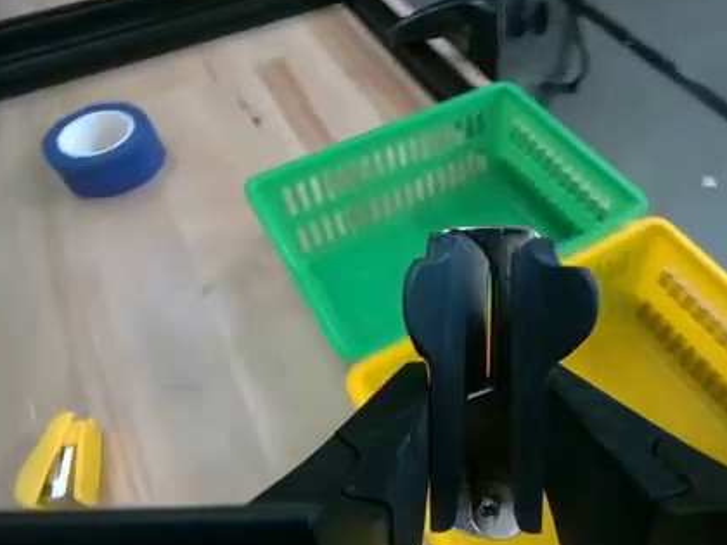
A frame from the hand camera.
### Compute the norm of the vector from the spot at pixel (539,333) to the spot at pixel (289,7). I need it in mm. Answer in JSON.
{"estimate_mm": 459}

### Find how much deeper the spot at pixel (289,7) is than the spot at pixel (158,471) in this image. I need it in mm. Answer in JSON.
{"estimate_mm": 226}

### From the camera, how far is the spot at pixel (715,480), in mm? Answer in JSON.
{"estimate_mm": 57}

### Distance from the spot at pixel (483,96) to the spot at pixel (715,480), in mm? Answer in JSON.
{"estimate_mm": 265}

### I'd like the distance from the camera to the spot at pixel (539,333). I need it in mm. Answer in JSON.
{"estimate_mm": 86}

### How far are the spot at pixel (158,471) and the spot at pixel (89,166) from each other, in mm? Answer in JSON.
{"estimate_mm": 189}

